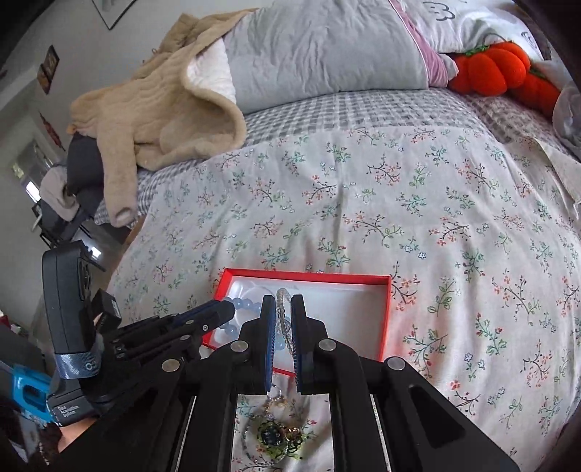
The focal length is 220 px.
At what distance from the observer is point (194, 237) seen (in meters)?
0.403

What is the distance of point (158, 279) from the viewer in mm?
369

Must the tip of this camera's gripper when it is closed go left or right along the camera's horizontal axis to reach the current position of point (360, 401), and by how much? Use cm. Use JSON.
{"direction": "right", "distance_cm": 2.1}

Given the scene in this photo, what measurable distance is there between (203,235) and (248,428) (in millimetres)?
329

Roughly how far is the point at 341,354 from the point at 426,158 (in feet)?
1.127

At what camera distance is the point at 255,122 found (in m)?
0.559

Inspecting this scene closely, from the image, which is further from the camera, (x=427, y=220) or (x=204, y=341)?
(x=427, y=220)

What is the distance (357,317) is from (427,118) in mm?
394

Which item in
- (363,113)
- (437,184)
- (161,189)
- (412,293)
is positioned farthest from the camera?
(161,189)

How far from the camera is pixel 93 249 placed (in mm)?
1941

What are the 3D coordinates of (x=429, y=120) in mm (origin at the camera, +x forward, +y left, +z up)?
(306, -274, 236)

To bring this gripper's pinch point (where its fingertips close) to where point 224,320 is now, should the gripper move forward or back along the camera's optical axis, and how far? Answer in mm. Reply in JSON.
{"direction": "forward", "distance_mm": 60}

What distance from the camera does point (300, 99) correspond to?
22.48 inches

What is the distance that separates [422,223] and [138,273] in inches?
21.05

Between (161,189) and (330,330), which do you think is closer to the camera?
(330,330)

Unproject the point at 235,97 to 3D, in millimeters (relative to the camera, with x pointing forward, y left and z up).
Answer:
(527, 140, 425)

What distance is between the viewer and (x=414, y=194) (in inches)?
11.22

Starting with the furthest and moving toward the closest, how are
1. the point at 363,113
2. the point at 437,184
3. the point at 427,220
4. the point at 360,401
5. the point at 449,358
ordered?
the point at 363,113 → the point at 437,184 → the point at 427,220 → the point at 449,358 → the point at 360,401

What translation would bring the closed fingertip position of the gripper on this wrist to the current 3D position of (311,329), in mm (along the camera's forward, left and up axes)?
(-39, -10, 0)

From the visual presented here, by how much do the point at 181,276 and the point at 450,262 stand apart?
39.2 cm

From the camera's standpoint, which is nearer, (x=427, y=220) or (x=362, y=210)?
(x=427, y=220)

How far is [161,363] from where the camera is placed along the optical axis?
0.063 meters

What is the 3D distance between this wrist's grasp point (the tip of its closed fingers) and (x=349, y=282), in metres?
0.084

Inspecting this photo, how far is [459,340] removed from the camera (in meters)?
0.152

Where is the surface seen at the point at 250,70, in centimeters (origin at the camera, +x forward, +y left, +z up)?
(52.0, 10.2, 53.2)

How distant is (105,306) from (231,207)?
349mm

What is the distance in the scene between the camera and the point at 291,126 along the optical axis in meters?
0.444
